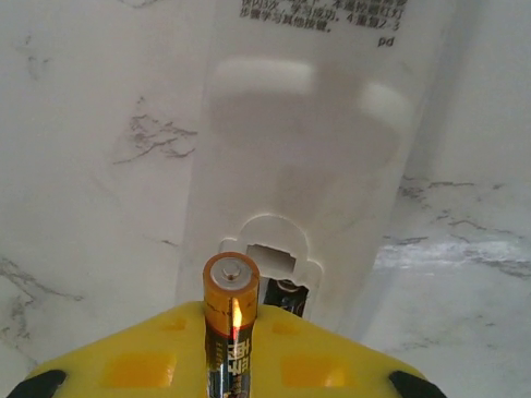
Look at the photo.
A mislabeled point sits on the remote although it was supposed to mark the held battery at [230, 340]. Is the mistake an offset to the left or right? right
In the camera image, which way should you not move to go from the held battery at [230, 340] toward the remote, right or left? left
